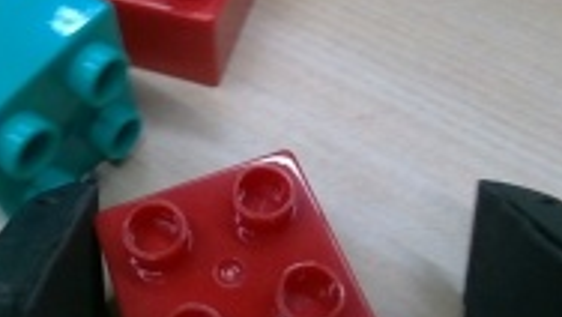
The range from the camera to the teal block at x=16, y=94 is 8.7 cm.
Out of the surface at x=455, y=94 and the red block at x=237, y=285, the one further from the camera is the surface at x=455, y=94.
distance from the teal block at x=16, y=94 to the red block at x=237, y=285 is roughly 4.1 cm
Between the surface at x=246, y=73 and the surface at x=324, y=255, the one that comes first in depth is the surface at x=324, y=255.
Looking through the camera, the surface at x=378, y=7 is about 14.3 cm away.
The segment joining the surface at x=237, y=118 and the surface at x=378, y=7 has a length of 4.2 cm.
